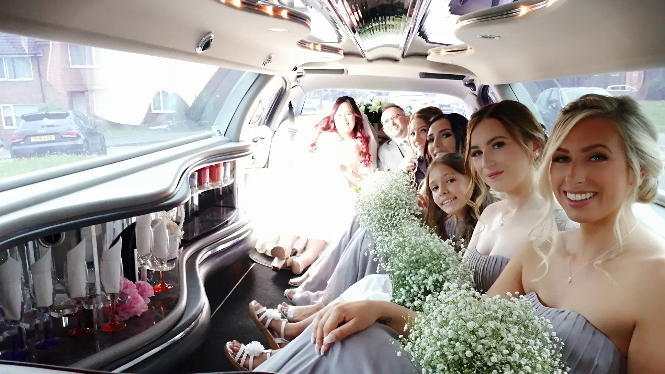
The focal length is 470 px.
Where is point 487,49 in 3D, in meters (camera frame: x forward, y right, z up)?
(2.80, 0.93, 0.82)

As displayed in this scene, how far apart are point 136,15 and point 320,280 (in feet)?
8.77

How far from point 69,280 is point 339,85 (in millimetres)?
4192

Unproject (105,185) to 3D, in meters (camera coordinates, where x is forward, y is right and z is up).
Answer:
(2.78, -1.34, 0.01)

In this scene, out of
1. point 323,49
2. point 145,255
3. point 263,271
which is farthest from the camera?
point 263,271

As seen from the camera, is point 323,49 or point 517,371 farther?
point 323,49

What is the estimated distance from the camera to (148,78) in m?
3.63

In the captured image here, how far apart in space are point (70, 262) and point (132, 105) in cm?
160

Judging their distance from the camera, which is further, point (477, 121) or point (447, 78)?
point (447, 78)

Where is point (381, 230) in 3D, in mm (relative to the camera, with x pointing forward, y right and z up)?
(3372, 353, -317)

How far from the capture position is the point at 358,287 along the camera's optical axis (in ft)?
9.92

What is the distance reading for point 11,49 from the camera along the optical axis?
2.25 metres

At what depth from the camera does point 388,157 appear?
5.80 meters

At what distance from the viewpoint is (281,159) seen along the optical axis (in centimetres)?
613

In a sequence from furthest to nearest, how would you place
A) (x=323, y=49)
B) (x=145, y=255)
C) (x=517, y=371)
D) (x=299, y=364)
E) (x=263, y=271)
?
(x=263, y=271)
(x=323, y=49)
(x=145, y=255)
(x=299, y=364)
(x=517, y=371)

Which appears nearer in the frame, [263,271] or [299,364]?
[299,364]

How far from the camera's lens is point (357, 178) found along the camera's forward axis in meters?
5.69

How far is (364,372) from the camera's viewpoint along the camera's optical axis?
174cm

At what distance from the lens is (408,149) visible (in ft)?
17.7

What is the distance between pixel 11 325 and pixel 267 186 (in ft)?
12.2

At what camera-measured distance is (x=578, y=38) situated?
2.02 meters

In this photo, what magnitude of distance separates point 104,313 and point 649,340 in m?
2.69

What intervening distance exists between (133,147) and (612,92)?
130 inches
